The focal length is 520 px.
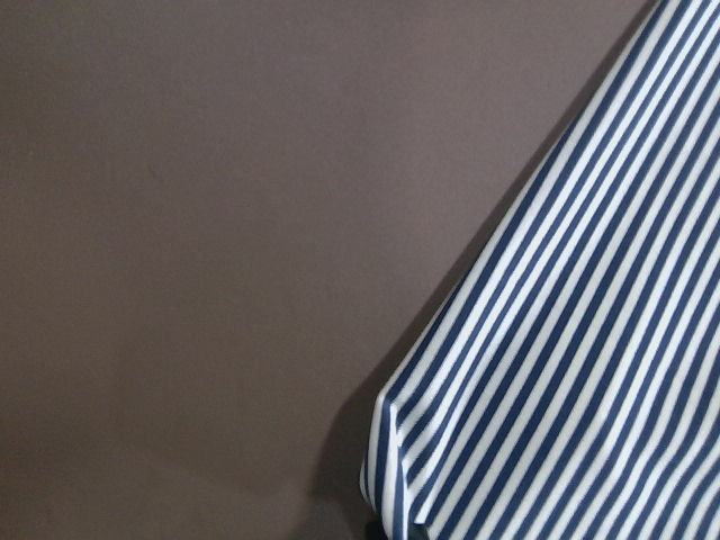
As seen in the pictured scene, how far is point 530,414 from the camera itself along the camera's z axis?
0.545ft

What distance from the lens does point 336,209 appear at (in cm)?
17.5

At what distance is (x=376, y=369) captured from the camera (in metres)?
0.171

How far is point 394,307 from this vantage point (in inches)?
6.78

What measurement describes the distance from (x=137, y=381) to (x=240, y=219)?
62 mm

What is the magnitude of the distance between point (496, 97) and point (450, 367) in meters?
0.092

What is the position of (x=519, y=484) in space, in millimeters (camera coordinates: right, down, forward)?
(50, 66, 164)

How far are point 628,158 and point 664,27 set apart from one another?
4.9cm

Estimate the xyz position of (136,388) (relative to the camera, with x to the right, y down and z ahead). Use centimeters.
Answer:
(-7.2, 3.7, 16.9)

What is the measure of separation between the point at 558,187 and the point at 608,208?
0.018m

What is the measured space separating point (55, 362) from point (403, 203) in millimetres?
125

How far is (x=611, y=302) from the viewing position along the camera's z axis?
170 millimetres

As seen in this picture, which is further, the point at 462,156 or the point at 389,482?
the point at 462,156

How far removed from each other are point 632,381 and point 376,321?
0.276 feet

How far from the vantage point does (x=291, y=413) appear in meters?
0.169

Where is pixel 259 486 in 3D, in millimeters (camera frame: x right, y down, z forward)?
(-32, 68, 167)

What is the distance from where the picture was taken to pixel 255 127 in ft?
0.578

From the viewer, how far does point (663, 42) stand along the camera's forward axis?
0.179 metres

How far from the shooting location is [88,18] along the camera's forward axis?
7.02 inches

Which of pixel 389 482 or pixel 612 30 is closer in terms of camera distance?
pixel 389 482
